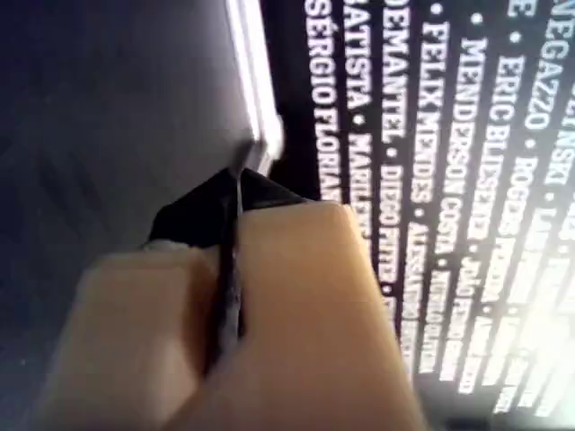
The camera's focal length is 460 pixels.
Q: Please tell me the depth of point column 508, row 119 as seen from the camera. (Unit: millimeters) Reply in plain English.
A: The depth is 571 millimetres.
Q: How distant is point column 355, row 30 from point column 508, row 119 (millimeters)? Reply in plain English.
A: About 218 millimetres.
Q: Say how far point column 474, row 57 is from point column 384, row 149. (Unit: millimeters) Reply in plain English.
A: Around 163 millimetres.
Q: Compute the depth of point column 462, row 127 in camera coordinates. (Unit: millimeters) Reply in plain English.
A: That's 593 millimetres.
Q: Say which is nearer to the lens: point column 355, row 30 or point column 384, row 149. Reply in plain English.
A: The nearer one is point column 355, row 30.
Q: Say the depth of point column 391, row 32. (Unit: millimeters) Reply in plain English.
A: Roughly 534 millimetres.
